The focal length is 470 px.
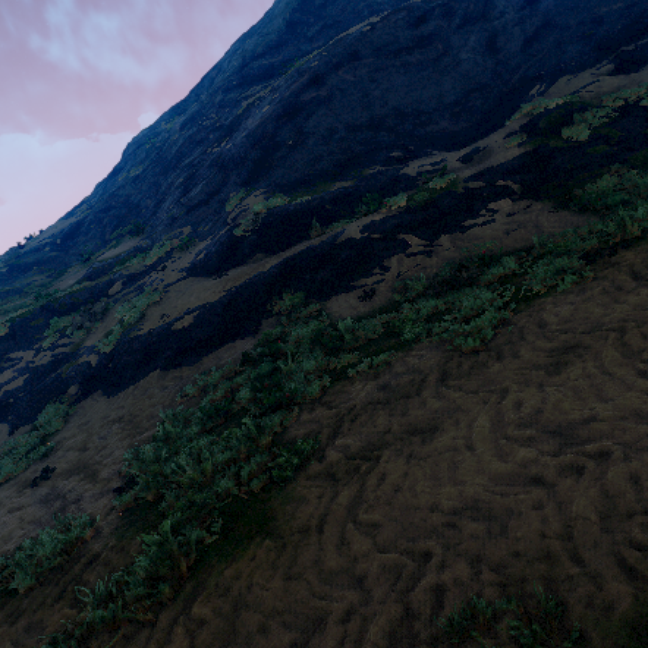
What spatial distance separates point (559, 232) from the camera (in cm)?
894

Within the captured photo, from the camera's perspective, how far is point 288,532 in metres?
4.19

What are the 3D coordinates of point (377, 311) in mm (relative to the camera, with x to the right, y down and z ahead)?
(1106, -283, 9558)

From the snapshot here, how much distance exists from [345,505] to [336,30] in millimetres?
33887

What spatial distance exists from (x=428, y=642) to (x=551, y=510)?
108 cm

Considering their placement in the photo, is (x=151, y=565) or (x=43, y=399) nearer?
(x=151, y=565)

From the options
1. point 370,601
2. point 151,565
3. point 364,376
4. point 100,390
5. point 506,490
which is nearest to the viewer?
point 370,601

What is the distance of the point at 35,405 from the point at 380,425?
12542 millimetres

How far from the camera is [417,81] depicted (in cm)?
1890

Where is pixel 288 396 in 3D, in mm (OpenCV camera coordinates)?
(-474, 959, 6615)

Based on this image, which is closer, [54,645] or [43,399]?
[54,645]

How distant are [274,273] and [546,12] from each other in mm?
17040

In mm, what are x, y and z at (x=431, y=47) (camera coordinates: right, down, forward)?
(4766, -12257, 19261)

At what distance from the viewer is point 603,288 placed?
5.74 metres

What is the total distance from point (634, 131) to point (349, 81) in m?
12.3

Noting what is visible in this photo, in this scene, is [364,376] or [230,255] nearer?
[364,376]

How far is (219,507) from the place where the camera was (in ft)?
16.9

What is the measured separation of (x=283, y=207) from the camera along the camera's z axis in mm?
14916

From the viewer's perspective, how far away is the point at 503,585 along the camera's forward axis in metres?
2.74

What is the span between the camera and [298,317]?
36.0 ft

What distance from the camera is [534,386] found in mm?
4447

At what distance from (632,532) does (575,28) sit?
20.8 metres

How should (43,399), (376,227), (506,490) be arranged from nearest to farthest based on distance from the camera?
(506,490) < (376,227) < (43,399)
